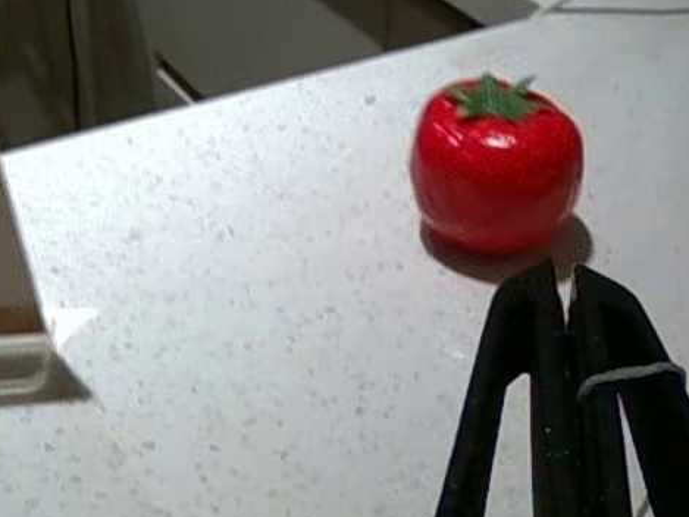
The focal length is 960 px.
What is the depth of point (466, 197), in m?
0.400
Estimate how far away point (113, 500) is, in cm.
32.0
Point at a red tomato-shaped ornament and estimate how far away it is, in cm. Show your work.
Pixel: (497, 165)
Endpoints: (411, 155), (581, 175)
Size in the image = sqrt((581 - 411)^2 + (175 - 155)^2) = 171 px
Real size ≈ 7.2 cm
Depth = focal length * real size / size in the image = 960 * 7.2 / 171 = 40.4 cm
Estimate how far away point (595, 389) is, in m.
0.101
